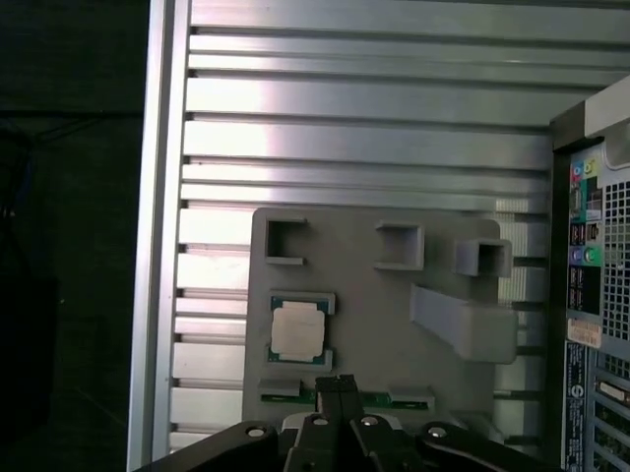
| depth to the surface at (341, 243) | 13.4 inches |
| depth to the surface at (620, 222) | 10.9 inches |
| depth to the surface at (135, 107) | 47.3 inches |
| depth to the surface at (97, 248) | 47.0 inches |
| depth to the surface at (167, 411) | 13.6 inches |
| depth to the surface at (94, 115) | 44.4 inches |
